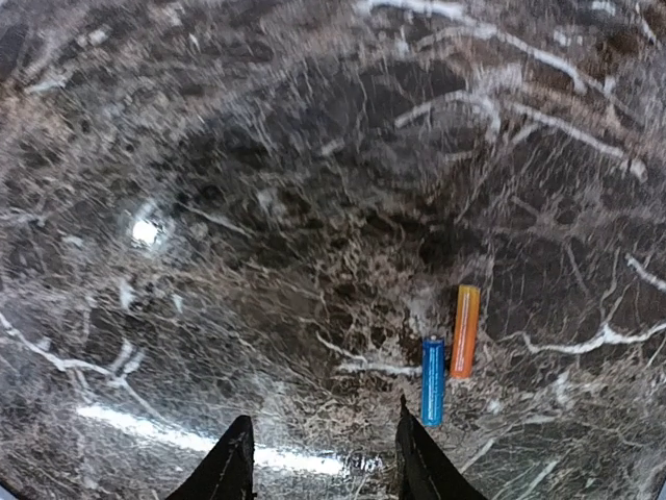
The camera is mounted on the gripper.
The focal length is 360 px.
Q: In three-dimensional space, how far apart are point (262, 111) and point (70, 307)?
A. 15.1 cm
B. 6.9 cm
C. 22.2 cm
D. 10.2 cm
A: A. 15.1 cm
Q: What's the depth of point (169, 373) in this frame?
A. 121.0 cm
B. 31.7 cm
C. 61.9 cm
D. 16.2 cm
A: D. 16.2 cm
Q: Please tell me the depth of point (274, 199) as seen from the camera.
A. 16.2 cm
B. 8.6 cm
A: A. 16.2 cm
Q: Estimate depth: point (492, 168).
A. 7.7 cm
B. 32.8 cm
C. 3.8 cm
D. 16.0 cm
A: D. 16.0 cm
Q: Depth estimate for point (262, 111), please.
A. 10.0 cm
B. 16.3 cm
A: B. 16.3 cm
